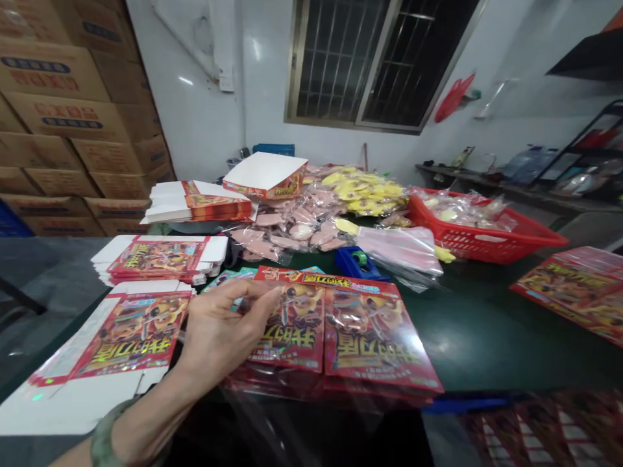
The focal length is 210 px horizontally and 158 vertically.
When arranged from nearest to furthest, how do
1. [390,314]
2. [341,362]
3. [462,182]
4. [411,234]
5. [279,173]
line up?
[341,362]
[390,314]
[279,173]
[411,234]
[462,182]

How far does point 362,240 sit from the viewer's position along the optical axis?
2.149ft

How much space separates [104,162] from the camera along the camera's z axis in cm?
118.7

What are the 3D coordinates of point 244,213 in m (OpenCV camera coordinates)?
(-0.188, -0.074, 0.560)

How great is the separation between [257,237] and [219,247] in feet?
0.498

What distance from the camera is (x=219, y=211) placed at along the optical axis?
0.523 meters

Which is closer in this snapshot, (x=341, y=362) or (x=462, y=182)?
(x=341, y=362)

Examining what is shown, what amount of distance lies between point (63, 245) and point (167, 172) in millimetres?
1244

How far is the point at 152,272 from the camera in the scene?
1.186 feet

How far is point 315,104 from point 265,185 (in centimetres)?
208.9

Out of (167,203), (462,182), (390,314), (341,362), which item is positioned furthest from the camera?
(462,182)

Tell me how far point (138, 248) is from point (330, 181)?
823mm

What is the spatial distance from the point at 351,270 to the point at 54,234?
2.834m

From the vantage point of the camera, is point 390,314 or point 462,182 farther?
point 462,182

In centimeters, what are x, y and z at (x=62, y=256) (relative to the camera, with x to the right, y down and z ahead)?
(-195.4, 24.5, 145.2)

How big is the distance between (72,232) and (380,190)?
2.620 m

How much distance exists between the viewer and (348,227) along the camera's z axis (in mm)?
733

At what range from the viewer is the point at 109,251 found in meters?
0.382

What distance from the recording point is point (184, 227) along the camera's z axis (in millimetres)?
600

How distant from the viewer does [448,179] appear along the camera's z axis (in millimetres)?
2300

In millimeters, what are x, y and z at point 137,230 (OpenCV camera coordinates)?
(-1442, -33, 1587)

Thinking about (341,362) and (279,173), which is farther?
(279,173)

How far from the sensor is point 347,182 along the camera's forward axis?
91.3 cm
